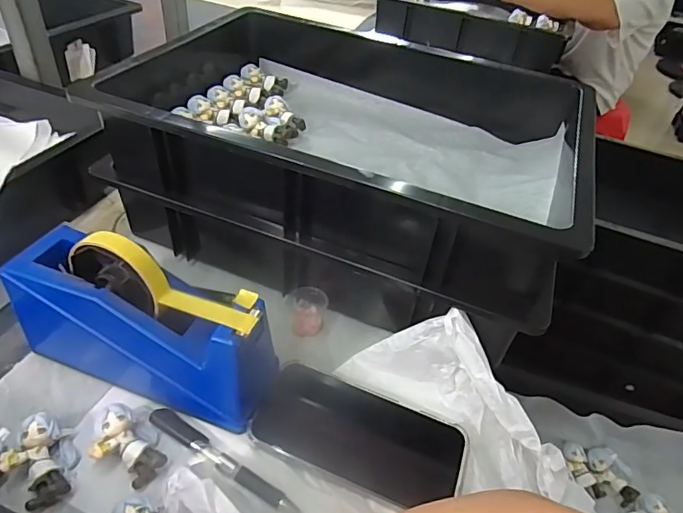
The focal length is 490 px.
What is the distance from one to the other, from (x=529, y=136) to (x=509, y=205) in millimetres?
199

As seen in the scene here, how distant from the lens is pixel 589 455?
1.932 ft

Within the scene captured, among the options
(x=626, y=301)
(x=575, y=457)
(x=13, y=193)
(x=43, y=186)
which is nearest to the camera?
(x=13, y=193)

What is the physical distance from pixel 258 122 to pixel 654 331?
2.181 feet

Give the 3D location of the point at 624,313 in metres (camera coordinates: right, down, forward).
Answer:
(0.429, 0.086, 0.740)

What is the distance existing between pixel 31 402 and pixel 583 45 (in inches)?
55.30

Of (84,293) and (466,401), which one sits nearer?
(84,293)

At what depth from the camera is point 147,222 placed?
1.812 feet

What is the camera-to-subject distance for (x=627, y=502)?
56.6 cm

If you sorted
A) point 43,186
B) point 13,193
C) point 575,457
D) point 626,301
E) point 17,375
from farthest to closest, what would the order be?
point 626,301 > point 575,457 > point 43,186 > point 13,193 > point 17,375

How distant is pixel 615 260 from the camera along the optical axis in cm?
74.8

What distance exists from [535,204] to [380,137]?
0.201m

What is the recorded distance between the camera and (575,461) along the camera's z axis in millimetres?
580

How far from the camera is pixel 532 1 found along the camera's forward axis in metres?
1.016

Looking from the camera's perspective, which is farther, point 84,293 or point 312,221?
point 312,221

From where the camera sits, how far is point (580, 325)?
0.791 m

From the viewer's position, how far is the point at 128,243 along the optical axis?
35.9 cm

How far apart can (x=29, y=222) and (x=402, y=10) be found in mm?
858

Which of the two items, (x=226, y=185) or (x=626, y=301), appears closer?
(x=226, y=185)

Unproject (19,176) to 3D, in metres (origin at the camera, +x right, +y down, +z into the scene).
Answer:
(-0.306, -0.077, 0.472)

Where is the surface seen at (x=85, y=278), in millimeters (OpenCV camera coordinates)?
(-190, 16, 371)

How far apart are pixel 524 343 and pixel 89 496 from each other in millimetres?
704

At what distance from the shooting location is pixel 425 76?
634mm
